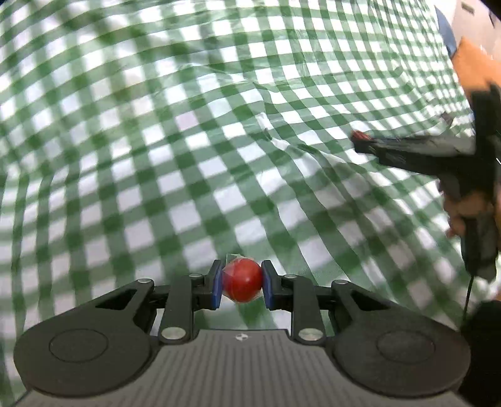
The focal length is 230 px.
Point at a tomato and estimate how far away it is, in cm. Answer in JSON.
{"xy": [242, 276], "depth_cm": 12.3}
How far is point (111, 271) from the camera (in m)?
0.230
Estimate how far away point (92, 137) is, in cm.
32.0
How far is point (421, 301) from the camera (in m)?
0.207
